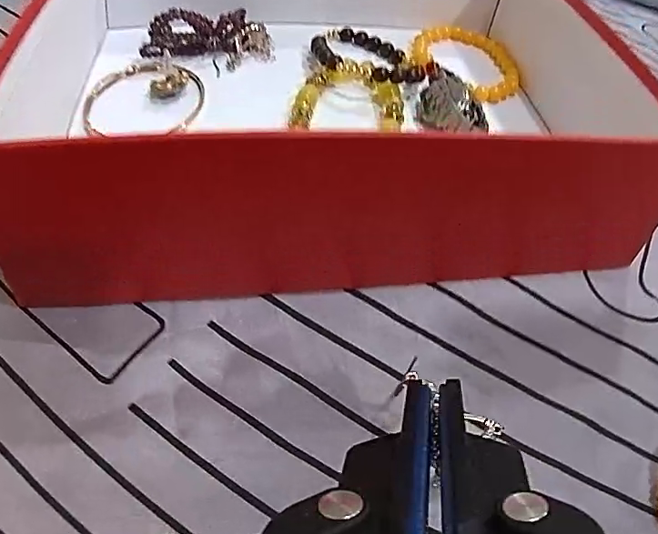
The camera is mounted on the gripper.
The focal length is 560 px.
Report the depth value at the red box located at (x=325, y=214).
15.1 centimetres
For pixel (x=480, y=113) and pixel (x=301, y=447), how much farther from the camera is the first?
8.6 centimetres
